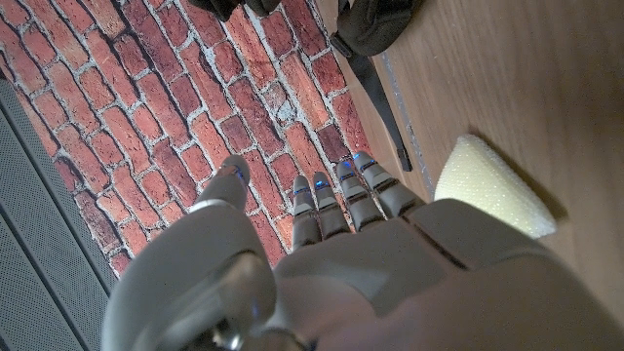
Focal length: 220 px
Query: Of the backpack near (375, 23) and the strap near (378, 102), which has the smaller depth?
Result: backpack
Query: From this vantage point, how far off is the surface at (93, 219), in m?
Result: 0.625
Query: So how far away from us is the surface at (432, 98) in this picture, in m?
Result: 0.208
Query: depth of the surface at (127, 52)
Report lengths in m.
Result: 0.553
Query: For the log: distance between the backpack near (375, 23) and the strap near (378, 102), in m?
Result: 0.168
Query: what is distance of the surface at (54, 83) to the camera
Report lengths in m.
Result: 0.577
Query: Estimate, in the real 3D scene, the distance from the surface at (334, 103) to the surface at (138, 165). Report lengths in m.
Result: 0.555
